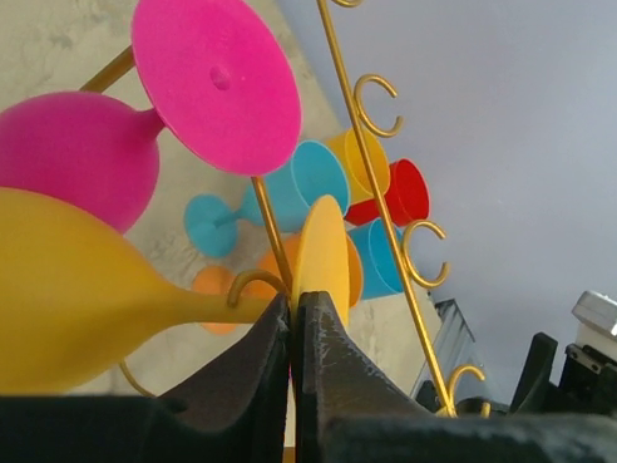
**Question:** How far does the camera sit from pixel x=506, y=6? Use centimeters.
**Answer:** roughly 73.9cm

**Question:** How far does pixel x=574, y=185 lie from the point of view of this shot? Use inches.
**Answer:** roughly 31.6in

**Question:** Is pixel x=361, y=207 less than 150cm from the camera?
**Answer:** yes

